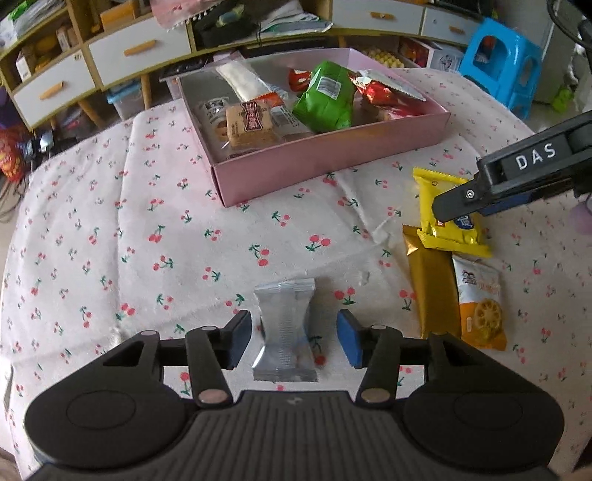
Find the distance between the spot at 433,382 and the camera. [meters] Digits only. 0.061
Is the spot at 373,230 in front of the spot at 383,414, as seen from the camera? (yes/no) No
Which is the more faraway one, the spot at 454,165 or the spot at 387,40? spot at 387,40
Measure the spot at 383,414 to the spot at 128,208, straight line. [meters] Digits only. 0.249
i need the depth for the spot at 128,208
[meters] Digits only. 0.217
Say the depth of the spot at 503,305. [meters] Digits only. 0.168
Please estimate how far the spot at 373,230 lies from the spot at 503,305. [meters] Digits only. 0.125
